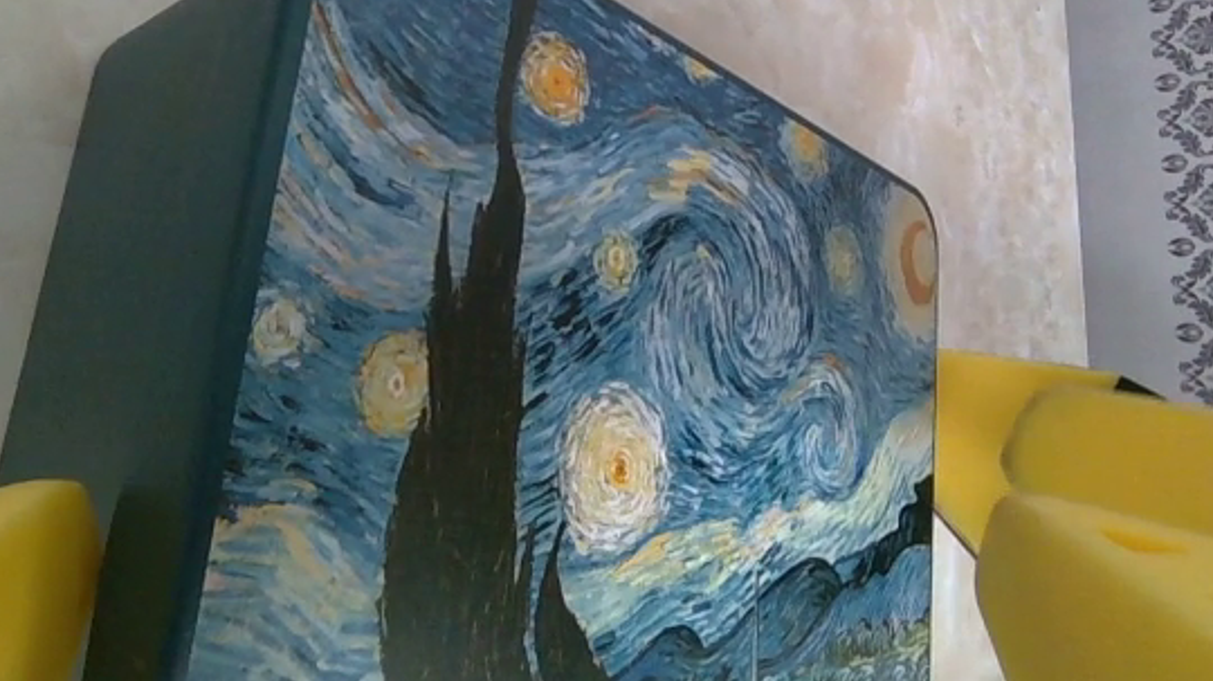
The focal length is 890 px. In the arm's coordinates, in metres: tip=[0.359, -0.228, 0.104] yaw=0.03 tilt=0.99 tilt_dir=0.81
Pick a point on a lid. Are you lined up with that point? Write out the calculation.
Lid: at (571, 410)
Going straight down, the gripper lands at: (453, 518)
Offset right in the image ≈ 0.020 m
Offset up in the image ≈ 0.011 m
Image right, in the arm's axes = (cos(yaw), sin(yaw)) = (cos(0.03), sin(0.03)) = (1.000, 0.030)
Image up, in the arm's axes = (-sin(yaw), cos(yaw)) = (-0.030, 1.000)
Move = offset right * image right + offset up * image up = 0.020 * (1.000, 0.030) + 0.011 * (-0.030, 1.000) = (0.020, 0.012) m
Target = tip + move = (0.359, -0.228) + (0.020, 0.012) = (0.379, -0.216) m
Distance to move = sqrt(0.020^2 + 0.012^2) = 0.023 m
Lined up (within 0.02 m)? 0.023 >= 0.02, so no
